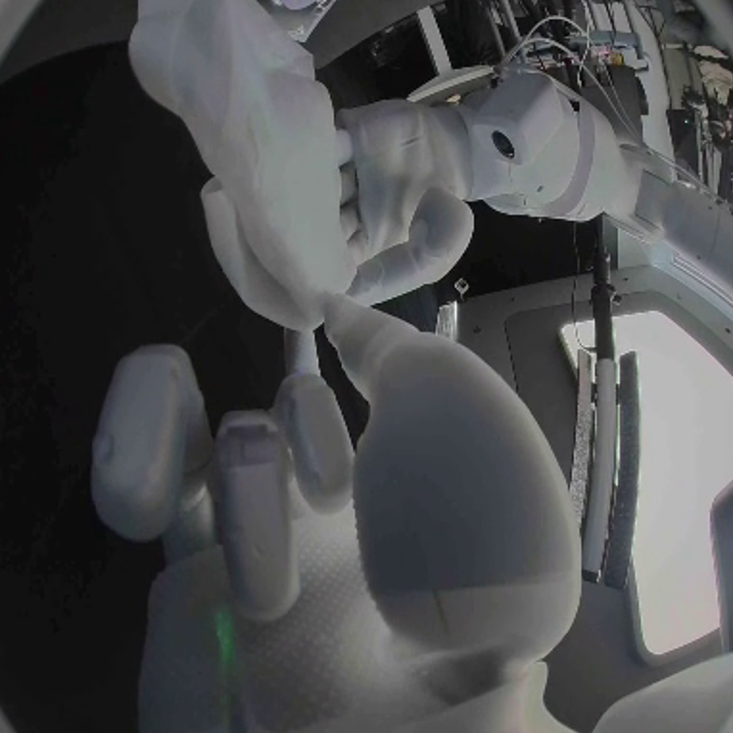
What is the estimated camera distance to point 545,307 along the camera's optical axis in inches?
86.95

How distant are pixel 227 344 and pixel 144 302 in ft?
0.682

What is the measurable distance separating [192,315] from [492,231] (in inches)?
115.16

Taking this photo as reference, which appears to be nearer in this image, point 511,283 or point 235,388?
point 235,388

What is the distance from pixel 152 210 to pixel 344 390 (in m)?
0.838

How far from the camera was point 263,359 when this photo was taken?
65.7 centimetres

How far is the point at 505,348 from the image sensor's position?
2154 mm

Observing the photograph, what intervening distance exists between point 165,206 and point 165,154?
0.114 m

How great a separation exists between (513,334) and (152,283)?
2560mm

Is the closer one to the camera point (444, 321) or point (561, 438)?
point (561, 438)

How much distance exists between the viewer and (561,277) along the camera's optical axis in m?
2.363

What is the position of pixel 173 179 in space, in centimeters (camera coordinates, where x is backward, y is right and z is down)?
(-43.4, -43.5, -35.0)

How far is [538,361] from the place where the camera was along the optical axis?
73.31 inches

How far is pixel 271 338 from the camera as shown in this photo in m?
0.690

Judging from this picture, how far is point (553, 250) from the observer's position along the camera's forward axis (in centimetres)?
228.1

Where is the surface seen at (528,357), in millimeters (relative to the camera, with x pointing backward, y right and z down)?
(-1942, 1379, -76)

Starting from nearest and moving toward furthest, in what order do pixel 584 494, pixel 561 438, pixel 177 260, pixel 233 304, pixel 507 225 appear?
pixel 584 494 < pixel 177 260 < pixel 233 304 < pixel 561 438 < pixel 507 225

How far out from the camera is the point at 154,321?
40.1 centimetres

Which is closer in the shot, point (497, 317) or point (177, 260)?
point (177, 260)

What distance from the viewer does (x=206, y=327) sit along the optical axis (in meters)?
0.508

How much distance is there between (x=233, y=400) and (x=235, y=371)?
0.184 feet

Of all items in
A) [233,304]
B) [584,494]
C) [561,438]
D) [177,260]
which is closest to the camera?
[584,494]

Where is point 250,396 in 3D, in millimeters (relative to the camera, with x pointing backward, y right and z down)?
(-602, -290, 57)
